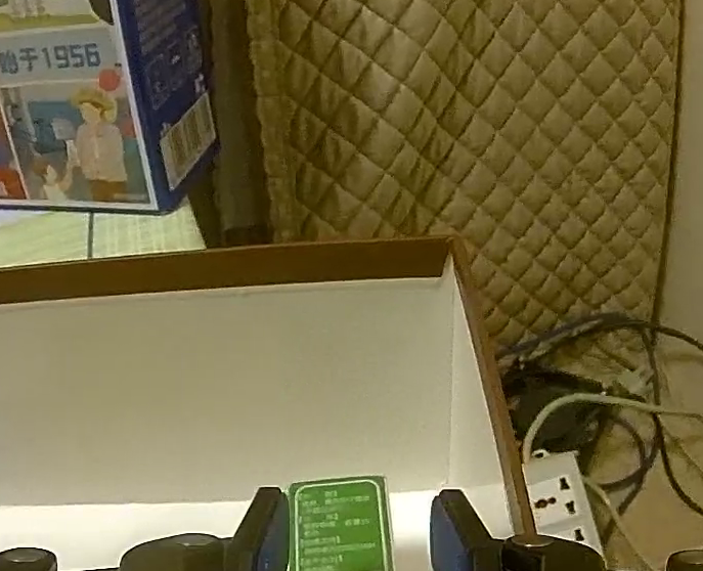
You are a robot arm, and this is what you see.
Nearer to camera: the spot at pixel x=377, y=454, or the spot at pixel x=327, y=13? spot at pixel x=377, y=454
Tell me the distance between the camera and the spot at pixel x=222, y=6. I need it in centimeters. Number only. 50.7
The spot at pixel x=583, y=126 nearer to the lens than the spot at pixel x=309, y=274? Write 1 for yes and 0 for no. 0
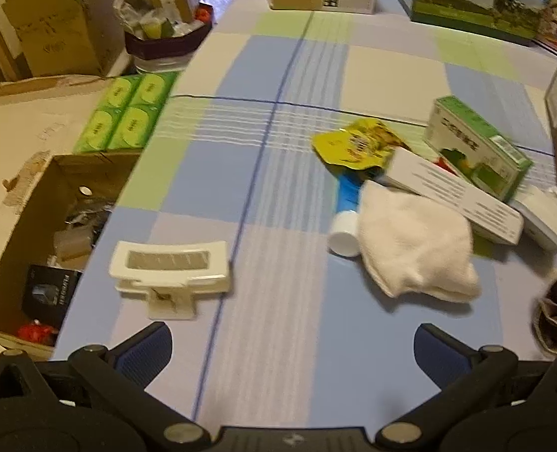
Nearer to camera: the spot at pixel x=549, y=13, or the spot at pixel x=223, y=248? spot at pixel x=223, y=248
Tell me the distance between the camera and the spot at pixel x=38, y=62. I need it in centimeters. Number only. 92.3
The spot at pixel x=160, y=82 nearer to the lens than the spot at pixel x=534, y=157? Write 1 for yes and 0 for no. 0
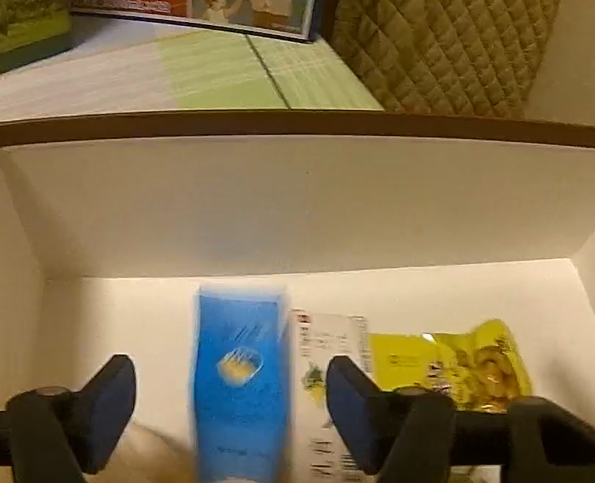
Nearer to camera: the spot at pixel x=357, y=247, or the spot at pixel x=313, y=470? spot at pixel x=313, y=470
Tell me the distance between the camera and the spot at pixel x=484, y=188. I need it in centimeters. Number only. 26.7
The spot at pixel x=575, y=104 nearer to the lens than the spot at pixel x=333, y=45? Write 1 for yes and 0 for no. 0
